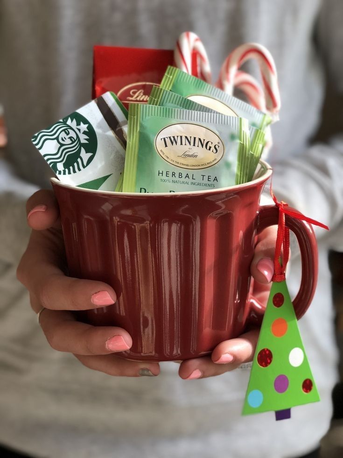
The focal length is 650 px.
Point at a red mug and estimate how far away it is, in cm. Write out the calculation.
Pixel: (176, 262)
Edge pixels: (66, 249), (316, 279)
Apparent size = √((316 − 66)² + (279 − 249)²) = 252 px
True size ≈ 12.5 cm
Distance from the camera = focal length × true size ÷ apparent size = 650 × 12.5 ÷ 252 = 32.2 cm
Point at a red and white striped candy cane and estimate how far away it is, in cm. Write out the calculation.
Pixel: (263, 68)
Edge pixels: (231, 53), (279, 95)
Apparent size = √((279 − 231)² + (95 − 53)²) = 64 px
True size ≈ 4.1 cm
Distance from the camera = focal length × true size ÷ apparent size = 650 × 4.1 ÷ 64 = 41.6 cm
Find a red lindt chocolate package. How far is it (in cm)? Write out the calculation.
Pixel: (128, 72)
Edge pixels: (93, 76), (172, 64)
Apparent size = √((172 − 93)² + (76 − 64)²) = 80 px
True size ≈ 4.8 cm
Distance from the camera = focal length × true size ÷ apparent size = 650 × 4.8 ÷ 80 = 39.0 cm
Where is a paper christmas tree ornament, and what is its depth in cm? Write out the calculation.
Pixel: (279, 342)
Edge pixels: (277, 419), (285, 204)
Apparent size = √((285 − 277)² + (419 − 204)²) = 215 px
True size ≈ 11.5 cm
Distance from the camera = focal length × true size ÷ apparent size = 650 × 11.5 ÷ 215 = 34.8 cm
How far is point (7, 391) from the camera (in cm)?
50.2
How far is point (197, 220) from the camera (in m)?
0.311
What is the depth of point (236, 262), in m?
0.333
